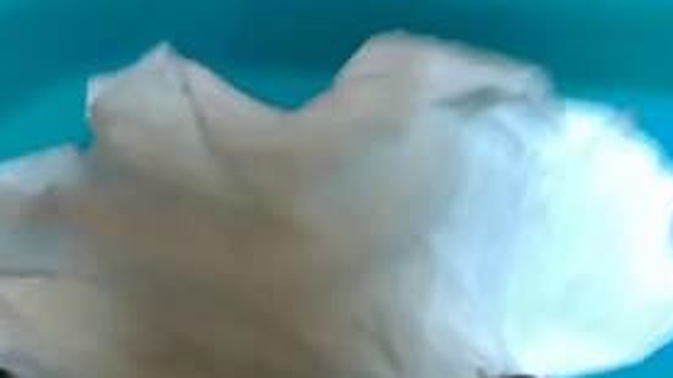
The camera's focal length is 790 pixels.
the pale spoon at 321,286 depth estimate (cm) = no pale spoon in view
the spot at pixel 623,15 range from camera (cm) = 11.2
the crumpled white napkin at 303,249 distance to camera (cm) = 9.5
